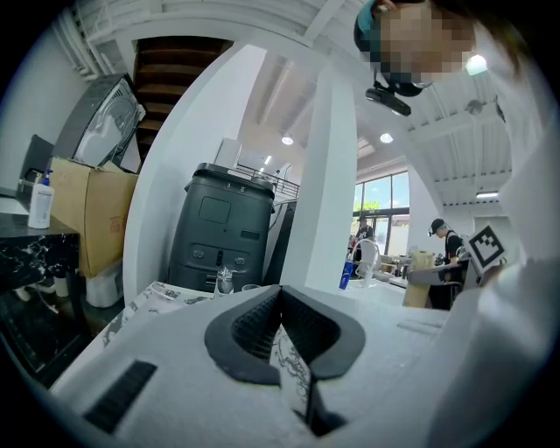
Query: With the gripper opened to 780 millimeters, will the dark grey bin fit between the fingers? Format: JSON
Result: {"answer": true}
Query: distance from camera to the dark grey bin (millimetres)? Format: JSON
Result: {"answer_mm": 682}
